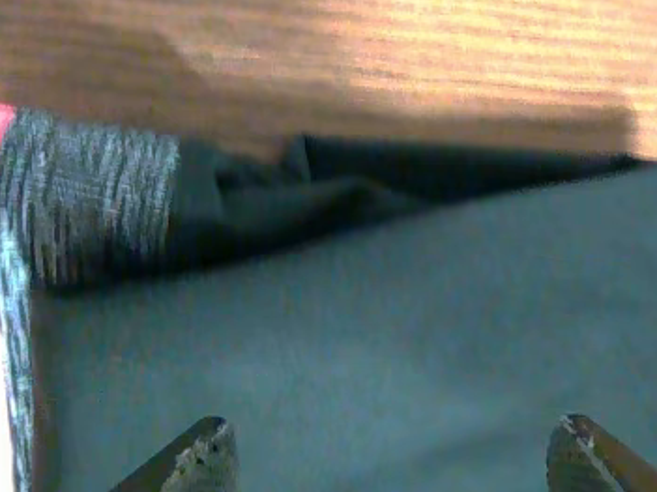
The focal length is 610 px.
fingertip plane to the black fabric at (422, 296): 10.9 cm
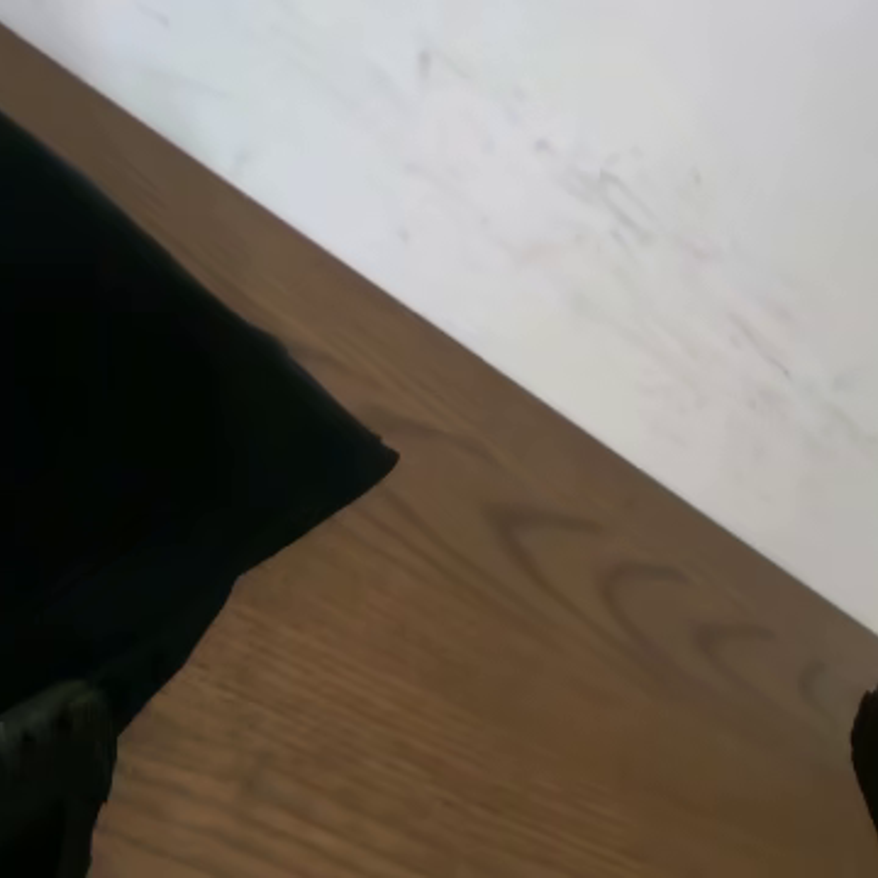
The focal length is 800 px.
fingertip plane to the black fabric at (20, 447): 14.5 cm
